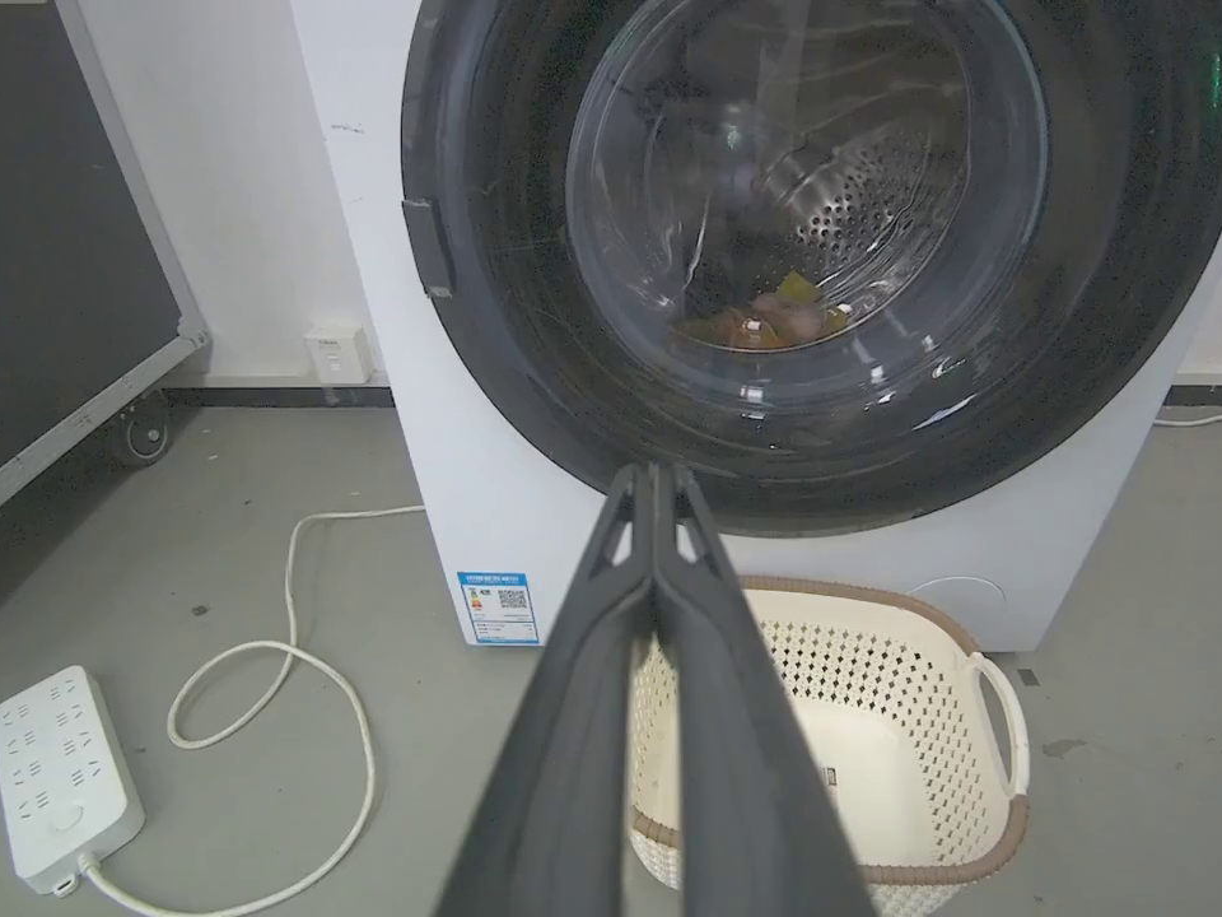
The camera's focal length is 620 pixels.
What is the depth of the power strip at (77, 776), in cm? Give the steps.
Physical span ≈ 11.3 cm
Endpoints: (2, 804), (124, 760)
Apparent span = √((124 − 2)² + (804 − 760)²) = 130 px
Depth = focal length × physical span / apparent span = 620 × 11.3 / 130 = 53.9 cm
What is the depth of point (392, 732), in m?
0.626
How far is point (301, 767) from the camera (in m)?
0.600
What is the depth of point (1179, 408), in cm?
106.4
